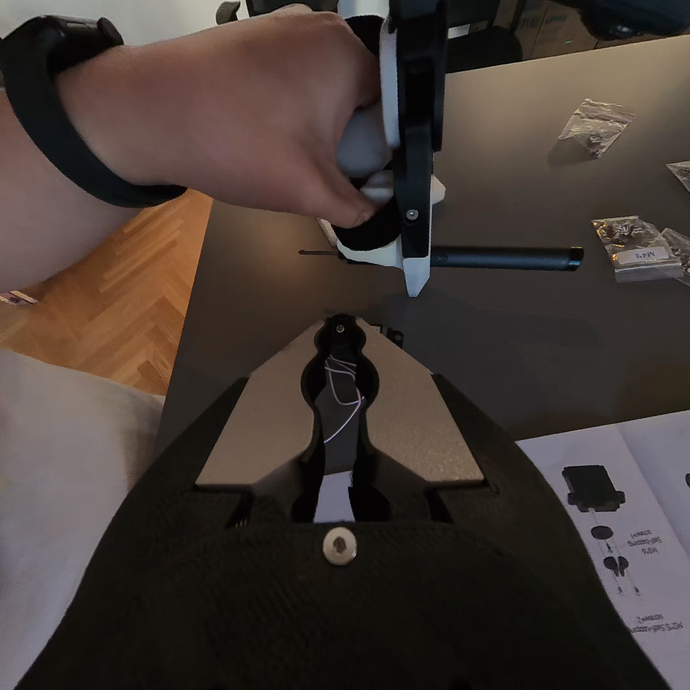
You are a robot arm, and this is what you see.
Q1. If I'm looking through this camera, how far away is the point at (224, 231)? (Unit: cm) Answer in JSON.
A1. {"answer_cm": 29.8}

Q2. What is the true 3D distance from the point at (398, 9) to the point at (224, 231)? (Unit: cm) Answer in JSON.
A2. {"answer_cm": 24.8}

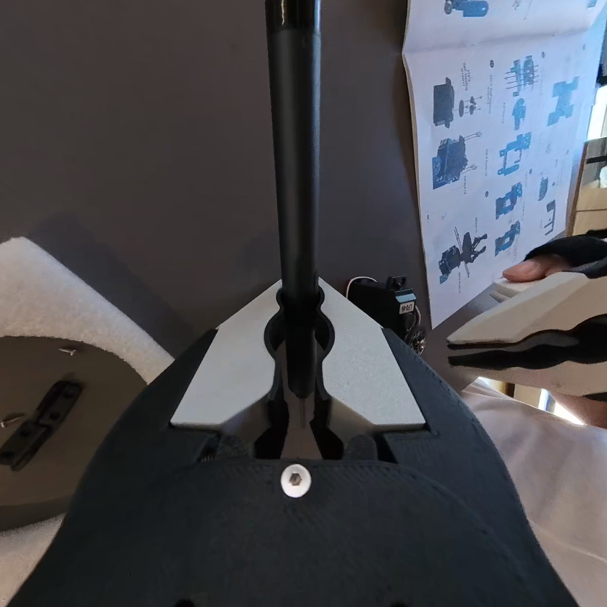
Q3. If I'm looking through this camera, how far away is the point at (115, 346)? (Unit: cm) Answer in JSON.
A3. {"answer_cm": 10.7}

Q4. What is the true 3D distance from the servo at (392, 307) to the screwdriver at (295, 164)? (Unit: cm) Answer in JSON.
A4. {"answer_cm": 9.9}

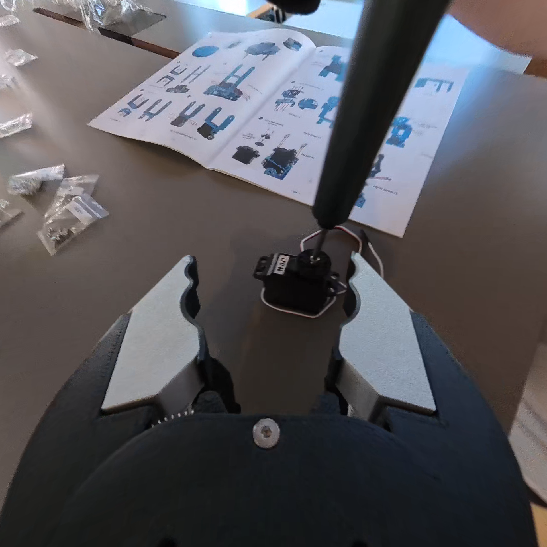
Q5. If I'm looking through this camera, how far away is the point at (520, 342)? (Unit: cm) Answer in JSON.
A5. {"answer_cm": 15.3}

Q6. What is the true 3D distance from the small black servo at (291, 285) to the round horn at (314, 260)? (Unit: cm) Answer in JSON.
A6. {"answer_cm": 2.4}

